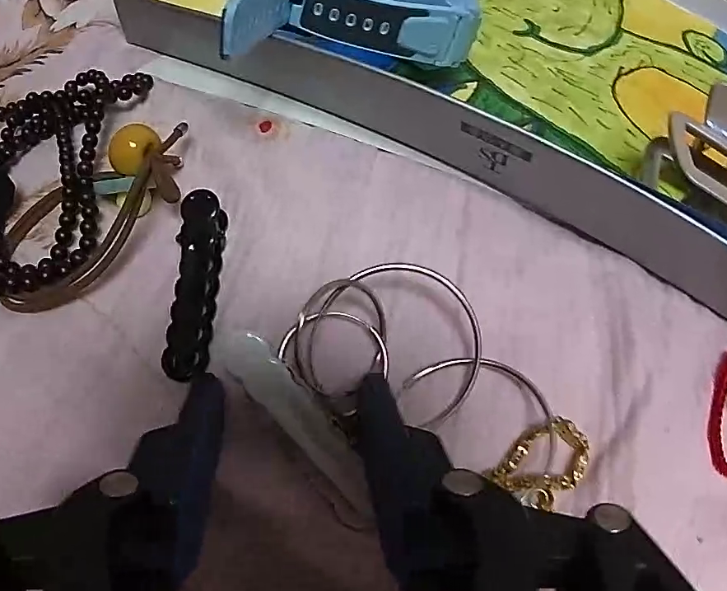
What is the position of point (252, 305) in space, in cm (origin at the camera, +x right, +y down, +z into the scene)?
(-3.0, 0.3, 13.7)

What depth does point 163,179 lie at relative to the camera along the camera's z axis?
14.6cm

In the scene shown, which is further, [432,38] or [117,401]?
[432,38]

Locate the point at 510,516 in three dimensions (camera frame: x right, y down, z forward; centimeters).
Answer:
(2.5, 3.6, 7.5)

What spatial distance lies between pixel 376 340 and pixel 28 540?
0.10 m

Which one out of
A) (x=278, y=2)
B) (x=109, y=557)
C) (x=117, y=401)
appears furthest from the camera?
(x=278, y=2)

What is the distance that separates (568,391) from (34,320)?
153 millimetres

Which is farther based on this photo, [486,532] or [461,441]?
[461,441]

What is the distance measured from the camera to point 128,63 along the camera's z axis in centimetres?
18.8

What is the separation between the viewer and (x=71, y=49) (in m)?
0.19

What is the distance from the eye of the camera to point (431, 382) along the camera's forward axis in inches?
5.13

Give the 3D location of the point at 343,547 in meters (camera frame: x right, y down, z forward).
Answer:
(-0.003, 0.059, 0.108)

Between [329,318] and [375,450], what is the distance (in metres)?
0.05

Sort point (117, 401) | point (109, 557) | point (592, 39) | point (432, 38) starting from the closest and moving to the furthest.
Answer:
1. point (109, 557)
2. point (117, 401)
3. point (432, 38)
4. point (592, 39)

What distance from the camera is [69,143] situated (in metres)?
0.16

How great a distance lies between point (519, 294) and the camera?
0.478ft

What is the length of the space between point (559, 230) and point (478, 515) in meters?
0.11

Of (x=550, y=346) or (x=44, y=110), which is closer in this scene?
(x=550, y=346)

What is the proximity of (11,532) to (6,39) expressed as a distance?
0.26 meters

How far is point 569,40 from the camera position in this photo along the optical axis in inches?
8.47

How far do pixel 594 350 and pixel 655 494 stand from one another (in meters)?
0.05

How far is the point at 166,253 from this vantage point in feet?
0.47

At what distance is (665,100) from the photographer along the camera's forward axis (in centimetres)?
20.0
